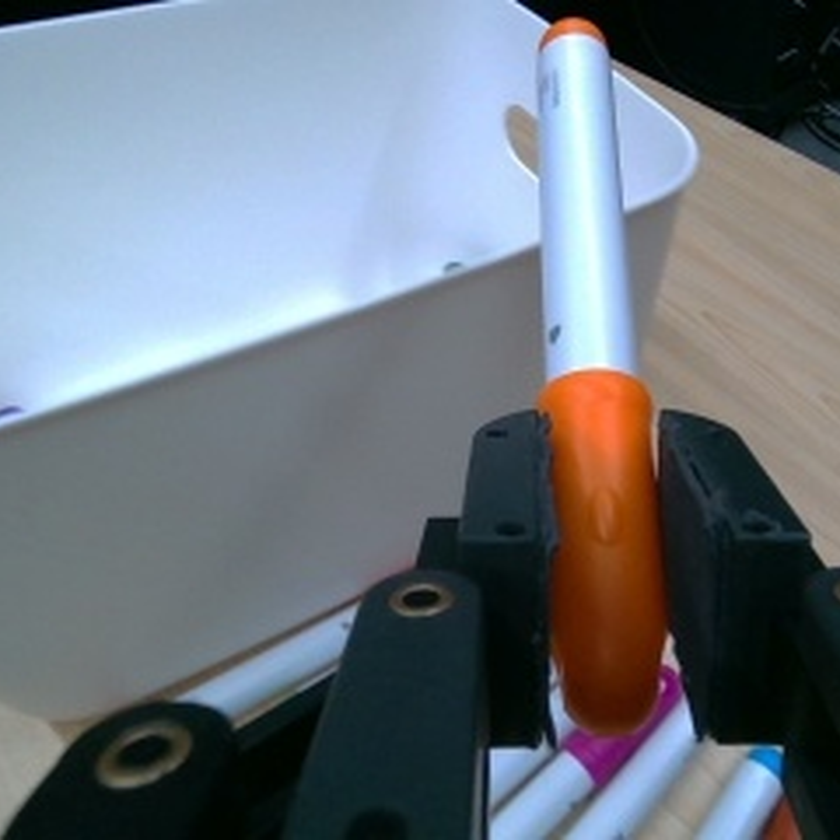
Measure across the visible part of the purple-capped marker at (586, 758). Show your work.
True size ≈ 1.7 cm
Endpoints: (567, 738), (606, 778)
Apparent size = √((606 − 567)² + (778 − 738)²) = 56 px
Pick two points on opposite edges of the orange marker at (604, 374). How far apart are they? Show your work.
True size ≈ 1.3 cm
Endpoints: (549, 378), (636, 373)
Apparent size = √((636 − 549)² + (378 − 373)²) = 87 px
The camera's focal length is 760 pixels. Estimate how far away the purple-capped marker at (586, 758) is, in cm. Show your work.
Distance from the camera = focal length × true size ÷ apparent size = 760 × 1.7 ÷ 56 = 23.1 cm
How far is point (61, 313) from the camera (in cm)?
31.2
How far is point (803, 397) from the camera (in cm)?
36.8
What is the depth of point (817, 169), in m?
0.507
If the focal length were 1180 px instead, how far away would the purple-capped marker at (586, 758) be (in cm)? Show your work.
Distance from the camera = focal length × true size ÷ apparent size = 1180 × 1.7 ÷ 56 = 35.8 cm
